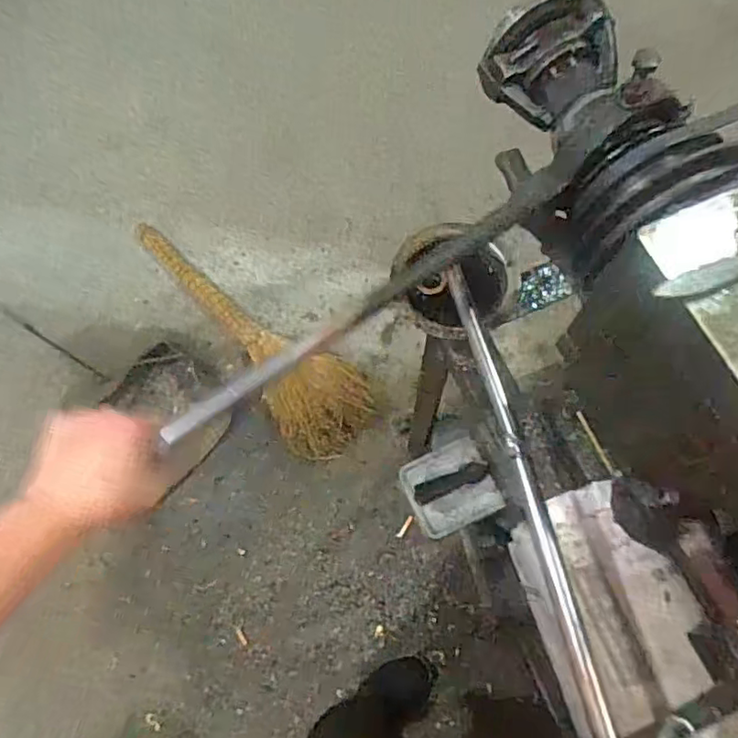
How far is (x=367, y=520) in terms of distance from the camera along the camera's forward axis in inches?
52.69

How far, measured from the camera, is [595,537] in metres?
0.594

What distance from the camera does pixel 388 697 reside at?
1212mm

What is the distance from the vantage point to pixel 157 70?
158.2cm

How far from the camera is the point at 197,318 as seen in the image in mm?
1551

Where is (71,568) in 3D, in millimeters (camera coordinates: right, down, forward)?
(-608, 407, 1249)

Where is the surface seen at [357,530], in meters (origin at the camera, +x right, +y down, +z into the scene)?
(-0.025, 0.353, 1.334)

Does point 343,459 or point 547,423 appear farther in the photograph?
point 343,459

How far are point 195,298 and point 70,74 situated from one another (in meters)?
0.631

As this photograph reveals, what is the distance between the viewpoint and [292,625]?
4.197 ft

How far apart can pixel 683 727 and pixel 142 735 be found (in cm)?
115.9

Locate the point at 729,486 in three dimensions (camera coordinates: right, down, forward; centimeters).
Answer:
(28.4, 9.3, 48.0)

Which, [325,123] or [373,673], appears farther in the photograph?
[325,123]

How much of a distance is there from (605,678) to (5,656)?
1136mm

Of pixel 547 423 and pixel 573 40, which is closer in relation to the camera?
pixel 573 40

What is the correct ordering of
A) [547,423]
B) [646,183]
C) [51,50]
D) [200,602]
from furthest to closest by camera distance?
1. [51,50]
2. [200,602]
3. [547,423]
4. [646,183]

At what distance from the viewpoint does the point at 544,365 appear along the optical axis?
2.154 ft

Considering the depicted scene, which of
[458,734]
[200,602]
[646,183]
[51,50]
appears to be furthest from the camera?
[51,50]

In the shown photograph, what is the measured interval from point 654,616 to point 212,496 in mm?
1002

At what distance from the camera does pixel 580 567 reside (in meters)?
0.596

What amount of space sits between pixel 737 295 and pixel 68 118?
1.633 m

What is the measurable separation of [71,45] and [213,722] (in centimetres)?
157.9

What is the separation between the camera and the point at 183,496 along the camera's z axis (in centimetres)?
134.0
